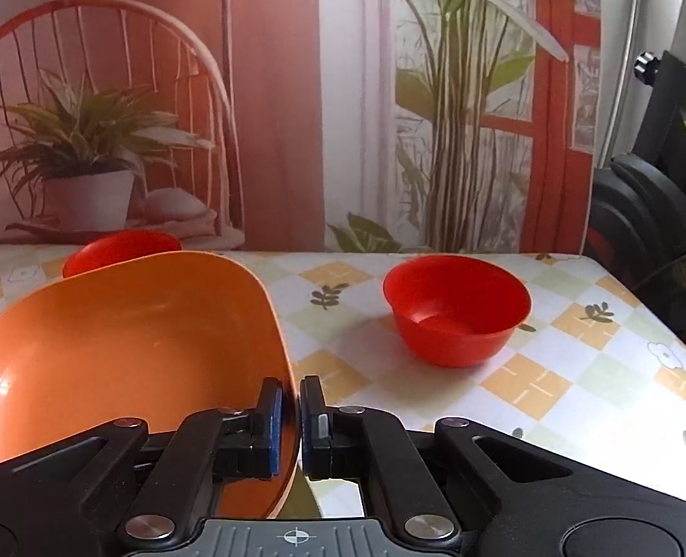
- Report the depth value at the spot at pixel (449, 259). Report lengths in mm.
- 416 mm
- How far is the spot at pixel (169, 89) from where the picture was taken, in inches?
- 21.2 in
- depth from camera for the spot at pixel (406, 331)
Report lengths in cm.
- 35.6 cm
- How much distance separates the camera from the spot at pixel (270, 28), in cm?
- 51.3 cm
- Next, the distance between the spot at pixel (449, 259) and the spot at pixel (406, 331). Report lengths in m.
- 0.095 m
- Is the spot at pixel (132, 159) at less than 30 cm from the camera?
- No
